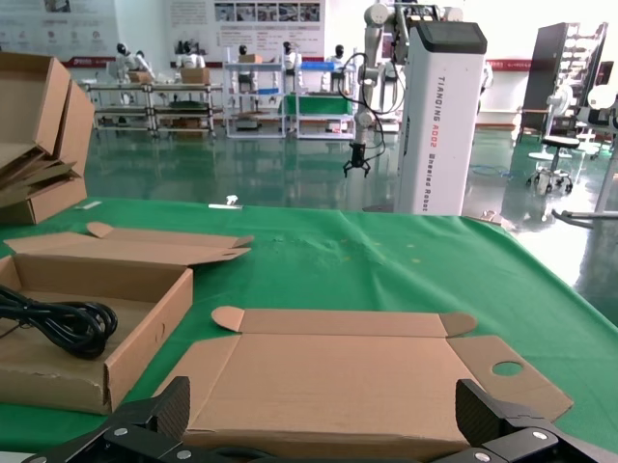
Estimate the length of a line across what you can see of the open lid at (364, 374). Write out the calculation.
Actual span ≈ 36.2 cm
Edges: (173, 368), (549, 380)
Span in the image = √((549 − 173)² + (380 − 368)²) = 376 px
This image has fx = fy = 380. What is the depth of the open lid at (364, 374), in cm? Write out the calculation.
Depth = focal length × actual span ÷ span in the image = 380 × 36.2 ÷ 376 = 36.6 cm
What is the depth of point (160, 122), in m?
5.650
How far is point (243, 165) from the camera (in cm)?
423.6
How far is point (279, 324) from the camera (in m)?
0.446
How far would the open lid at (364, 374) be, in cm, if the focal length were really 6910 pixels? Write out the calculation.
Depth = focal length × actual span ÷ span in the image = 6910 × 36.2 ÷ 376 = 665.3 cm
